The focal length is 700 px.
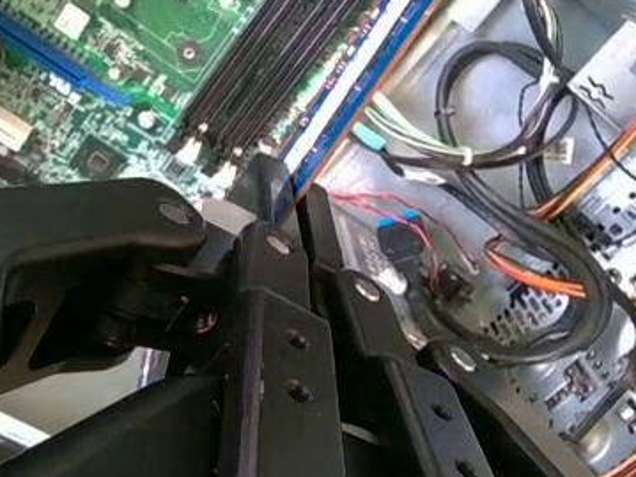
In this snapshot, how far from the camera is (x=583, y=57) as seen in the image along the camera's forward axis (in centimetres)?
35.5

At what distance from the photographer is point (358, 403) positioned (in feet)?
0.336

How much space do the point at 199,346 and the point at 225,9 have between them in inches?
9.64

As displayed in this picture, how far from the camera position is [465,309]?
40.9 centimetres

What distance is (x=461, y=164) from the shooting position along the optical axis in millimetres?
337

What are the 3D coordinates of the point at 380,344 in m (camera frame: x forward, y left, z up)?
(0.111, -0.009, -0.017)

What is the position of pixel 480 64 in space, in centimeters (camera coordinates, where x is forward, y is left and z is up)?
(35.7, -8.0, 8.6)

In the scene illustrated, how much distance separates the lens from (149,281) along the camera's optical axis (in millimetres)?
105

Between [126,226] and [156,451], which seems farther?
[126,226]

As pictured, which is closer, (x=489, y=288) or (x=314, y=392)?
(x=314, y=392)

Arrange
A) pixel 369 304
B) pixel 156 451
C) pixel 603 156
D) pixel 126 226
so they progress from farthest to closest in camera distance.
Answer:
1. pixel 603 156
2. pixel 369 304
3. pixel 126 226
4. pixel 156 451

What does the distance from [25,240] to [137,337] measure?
28mm

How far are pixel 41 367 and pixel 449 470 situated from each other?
0.187ft

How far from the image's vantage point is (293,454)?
0.073 metres

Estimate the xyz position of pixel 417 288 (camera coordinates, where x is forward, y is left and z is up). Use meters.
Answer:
(0.326, -0.044, -0.023)

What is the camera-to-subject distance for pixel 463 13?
0.335 m

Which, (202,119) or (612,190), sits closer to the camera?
(202,119)

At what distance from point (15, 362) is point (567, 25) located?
1.069ft

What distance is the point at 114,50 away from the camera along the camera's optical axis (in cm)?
31.8

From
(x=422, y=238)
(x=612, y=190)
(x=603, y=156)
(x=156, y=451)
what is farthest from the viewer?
(x=612, y=190)

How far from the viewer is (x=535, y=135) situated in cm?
31.3

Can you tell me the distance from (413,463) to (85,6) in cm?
28.4

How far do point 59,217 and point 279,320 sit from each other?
0.108 feet
